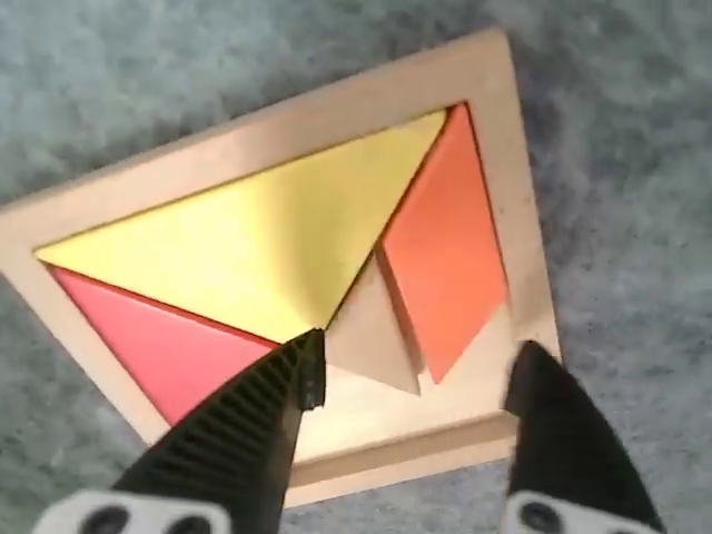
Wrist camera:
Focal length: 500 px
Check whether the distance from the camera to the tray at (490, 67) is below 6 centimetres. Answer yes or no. No
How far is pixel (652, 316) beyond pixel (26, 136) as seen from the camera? ~3.3 centimetres
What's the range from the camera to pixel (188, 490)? ~7.9 centimetres
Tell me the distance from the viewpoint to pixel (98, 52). ~10.1 centimetres
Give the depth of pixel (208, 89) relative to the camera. ~10.6 centimetres
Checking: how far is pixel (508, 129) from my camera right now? ~10.4 centimetres
